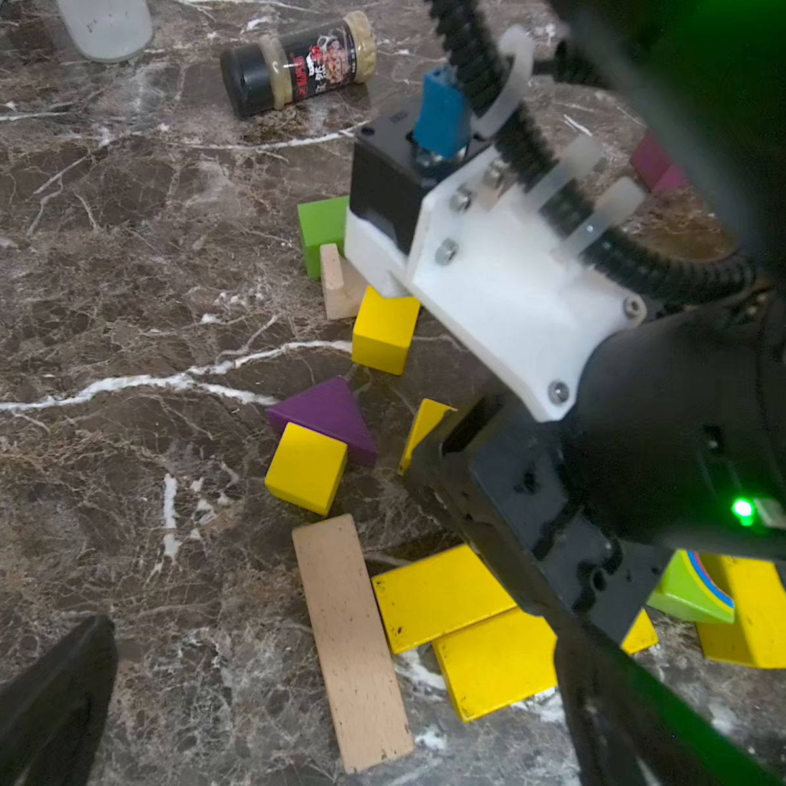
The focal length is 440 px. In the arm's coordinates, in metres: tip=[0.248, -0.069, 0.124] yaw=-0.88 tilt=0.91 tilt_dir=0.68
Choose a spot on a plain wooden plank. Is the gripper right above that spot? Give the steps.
Plain wooden plank: at (350, 640)
Going straight down, the gripper lands at: (332, 625)
Offset right in the image ≈ 0.008 m
Offset up in the image ≈ -0.005 m
Image right, in the arm's axes = (cos(yaw), sin(yaw)) = (cos(-0.88), sin(-0.88)) = (0.637, -0.771)
Image up, in the arm's axes = (-sin(yaw), cos(yaw)) = (0.771, 0.637)
Move = offset right × image right + offset up × image up = 0.008 × (0.637, -0.771) + (-0.005) × (0.771, 0.637) = (0.001, -0.009) m
Goal = tip + move = (0.248, -0.069) + (0.001, -0.009) = (0.249, -0.078) m
Length of the move = √(0.001² + (-0.009)²) = 0.009 m
Lined up (within 0.02 m)? 0.009 < 0.02, so yes
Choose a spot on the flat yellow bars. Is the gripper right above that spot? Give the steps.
Flat yellow bars: at (491, 652)
Going straight down, the gripper lands at: (332, 625)
Offset right in the image ≈ 0.066 m
Offset up in the image ≈ -0.009 m
Image right, in the arm's axes = (cos(yaw), sin(yaw)) = (cos(-0.88), sin(-0.88)) = (0.637, -0.771)
Image up, in the arm's axes = (-sin(yaw), cos(yaw)) = (0.771, 0.637)
Move = offset right × image right + offset up × image up = 0.066 × (0.637, -0.771) + (-0.009) × (0.771, 0.637) = (0.035, -0.057) m
Goal = tip + move = (0.248, -0.069) + (0.035, -0.057) = (0.283, -0.126) m
Length of the move = √(0.035² + (-0.057)²) = 0.067 m
Lined up (within 0.02 m)? 0.067 ≥ 0.02, so no
